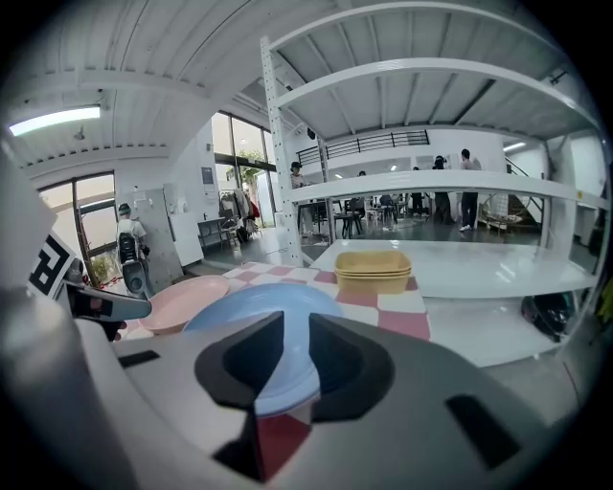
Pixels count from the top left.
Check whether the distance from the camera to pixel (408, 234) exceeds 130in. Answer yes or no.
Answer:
No
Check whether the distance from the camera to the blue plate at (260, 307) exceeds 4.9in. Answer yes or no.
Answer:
Yes
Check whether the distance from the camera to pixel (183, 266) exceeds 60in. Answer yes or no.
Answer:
Yes
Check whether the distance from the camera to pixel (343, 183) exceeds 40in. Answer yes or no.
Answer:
No
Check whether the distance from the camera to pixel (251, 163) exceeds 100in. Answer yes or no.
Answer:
Yes
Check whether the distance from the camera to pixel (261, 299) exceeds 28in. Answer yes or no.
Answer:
No
